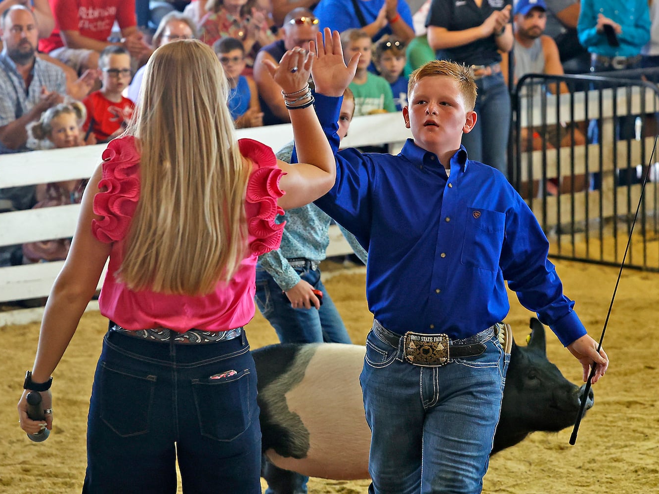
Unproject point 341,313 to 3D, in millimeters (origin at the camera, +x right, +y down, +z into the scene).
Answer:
(89, 500, 12078)

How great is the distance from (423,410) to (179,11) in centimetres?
957

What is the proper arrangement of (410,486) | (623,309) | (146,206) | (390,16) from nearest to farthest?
1. (146,206)
2. (410,486)
3. (623,309)
4. (390,16)

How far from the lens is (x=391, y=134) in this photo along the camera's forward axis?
46.4 ft

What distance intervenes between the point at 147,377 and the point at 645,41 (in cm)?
1328

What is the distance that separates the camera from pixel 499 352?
4418 millimetres

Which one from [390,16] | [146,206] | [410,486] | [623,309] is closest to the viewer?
[146,206]

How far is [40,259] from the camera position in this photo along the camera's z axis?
12.9m

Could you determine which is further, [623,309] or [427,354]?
[623,309]

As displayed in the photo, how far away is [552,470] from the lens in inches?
282

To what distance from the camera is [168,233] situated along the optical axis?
3.62 meters

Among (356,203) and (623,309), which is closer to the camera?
(356,203)

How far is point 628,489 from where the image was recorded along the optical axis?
6692 mm

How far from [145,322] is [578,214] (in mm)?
13085

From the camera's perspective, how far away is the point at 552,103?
53.2ft

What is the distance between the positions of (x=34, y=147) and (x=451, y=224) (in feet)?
28.2

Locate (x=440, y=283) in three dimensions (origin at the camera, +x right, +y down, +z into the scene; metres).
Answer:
(0.30, 0.10, 4.31)

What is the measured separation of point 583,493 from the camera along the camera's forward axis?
6692 mm

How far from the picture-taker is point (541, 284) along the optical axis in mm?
4652

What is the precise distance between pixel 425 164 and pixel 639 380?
512cm

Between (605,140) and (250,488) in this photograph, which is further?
(605,140)

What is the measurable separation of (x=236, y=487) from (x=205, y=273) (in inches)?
21.8

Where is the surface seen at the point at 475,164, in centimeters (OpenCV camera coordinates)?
(42, -24, 464)
